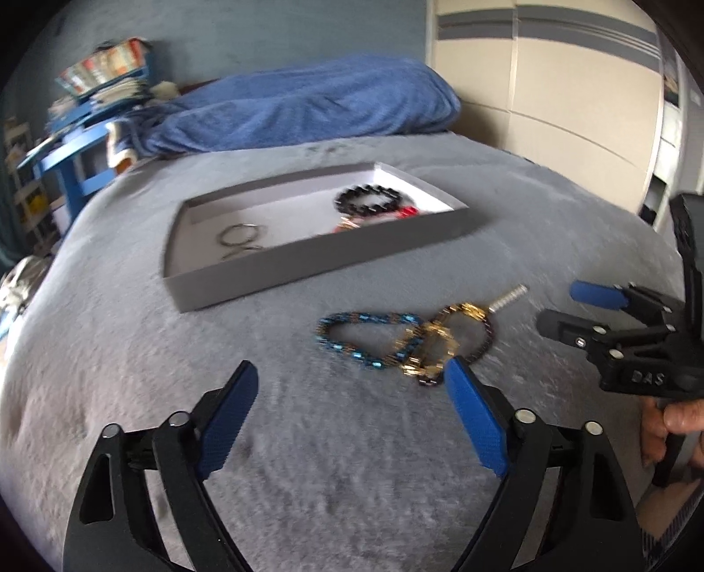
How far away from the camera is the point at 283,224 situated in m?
0.291

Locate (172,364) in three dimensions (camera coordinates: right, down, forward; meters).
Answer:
(-0.121, 0.050, 0.149)

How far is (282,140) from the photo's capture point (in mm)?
801

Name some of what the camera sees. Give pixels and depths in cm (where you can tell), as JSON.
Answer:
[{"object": "pearl pin", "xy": [514, 295], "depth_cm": 20.0}, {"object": "black bead bracelet", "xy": [368, 203]}, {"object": "grey tray", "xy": [317, 260], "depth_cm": 20.9}, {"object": "blue bead bracelet", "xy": [365, 337]}, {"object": "dark purple bracelet", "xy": [482, 346]}]

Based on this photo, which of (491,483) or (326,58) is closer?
(491,483)

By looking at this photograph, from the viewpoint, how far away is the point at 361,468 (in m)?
0.108

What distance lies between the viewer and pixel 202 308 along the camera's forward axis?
0.190 metres

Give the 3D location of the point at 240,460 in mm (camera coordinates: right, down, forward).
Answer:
(-56, 85, 107)

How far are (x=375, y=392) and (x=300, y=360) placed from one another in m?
0.049

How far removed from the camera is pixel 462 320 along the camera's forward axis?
0.182 meters

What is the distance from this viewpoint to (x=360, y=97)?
0.840 metres

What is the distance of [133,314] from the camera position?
0.181 m

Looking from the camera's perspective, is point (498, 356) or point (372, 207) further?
point (372, 207)

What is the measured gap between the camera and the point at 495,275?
0.735 ft

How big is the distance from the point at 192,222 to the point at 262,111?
27.65 inches

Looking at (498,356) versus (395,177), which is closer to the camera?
(498,356)

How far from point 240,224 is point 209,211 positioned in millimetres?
59

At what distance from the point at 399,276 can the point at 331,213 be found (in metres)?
0.135
